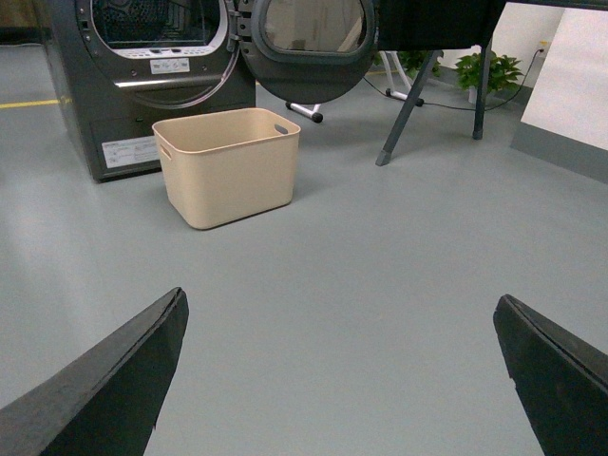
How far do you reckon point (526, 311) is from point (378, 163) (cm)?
Close to 155 cm.
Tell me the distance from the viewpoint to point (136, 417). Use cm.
Close to 8 cm.
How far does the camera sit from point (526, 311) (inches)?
The camera is 4 in from point (526, 311).
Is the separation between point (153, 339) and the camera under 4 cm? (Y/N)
N.
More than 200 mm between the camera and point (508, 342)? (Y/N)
N.
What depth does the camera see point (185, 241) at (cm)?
The depth is 103 cm.
